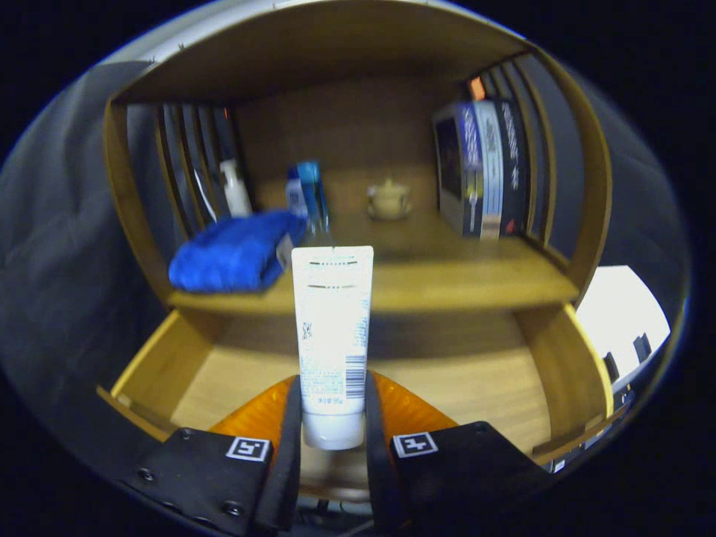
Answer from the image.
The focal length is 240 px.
How far apart are the countertop at (445, 283) and the folded blue cloth at (233, 252) in real space, point to point? Use metres.
0.279 m
How far apart are the small lidded pot at (388, 199) and the white tube at (333, 328) in real space, point to point? Use metres.
0.416 m
How far apart are the drawer at (162, 365) and the white bottle at (235, 188) in real space, point to point? Use metres.
0.384 m
